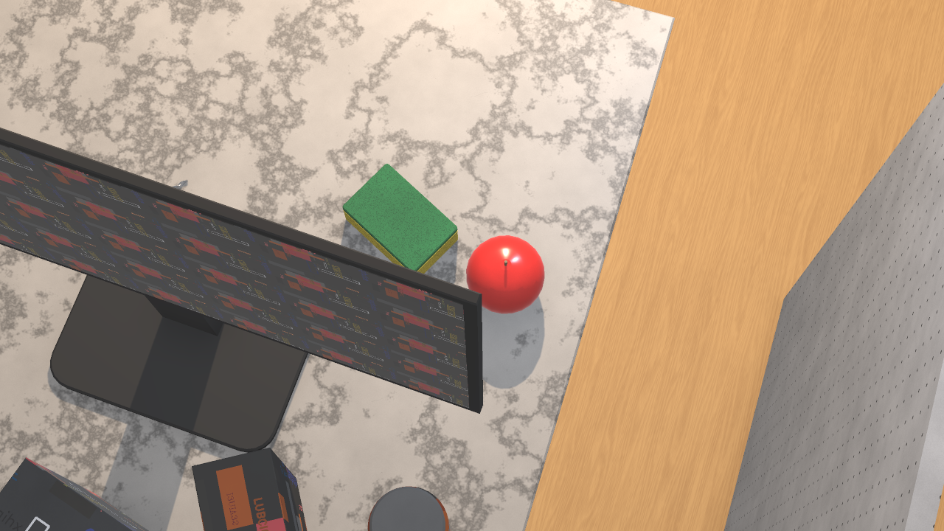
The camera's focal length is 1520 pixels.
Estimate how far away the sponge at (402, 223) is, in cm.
140.4
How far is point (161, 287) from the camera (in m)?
1.207
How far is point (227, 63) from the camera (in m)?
1.480
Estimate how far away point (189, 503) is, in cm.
136.4
